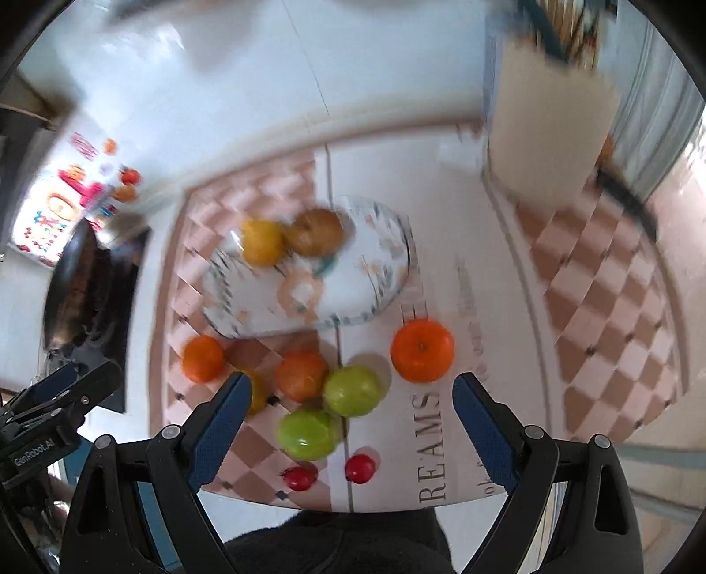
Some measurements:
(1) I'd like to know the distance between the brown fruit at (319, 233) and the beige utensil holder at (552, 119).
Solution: Close to 11.3 inches.
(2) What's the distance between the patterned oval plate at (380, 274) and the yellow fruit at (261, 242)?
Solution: It's about 5.6 inches.
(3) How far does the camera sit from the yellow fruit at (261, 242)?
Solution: 11.7 inches from the camera.
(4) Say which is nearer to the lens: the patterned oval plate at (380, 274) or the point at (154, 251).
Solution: It looks like the patterned oval plate at (380, 274) is nearer.
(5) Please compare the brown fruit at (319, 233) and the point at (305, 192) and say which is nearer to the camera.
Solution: The brown fruit at (319, 233), by the look of it.
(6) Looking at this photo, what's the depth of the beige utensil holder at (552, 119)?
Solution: Around 6.8 inches.
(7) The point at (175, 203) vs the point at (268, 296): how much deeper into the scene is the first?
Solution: The point at (175, 203) is farther by 5.8 inches.
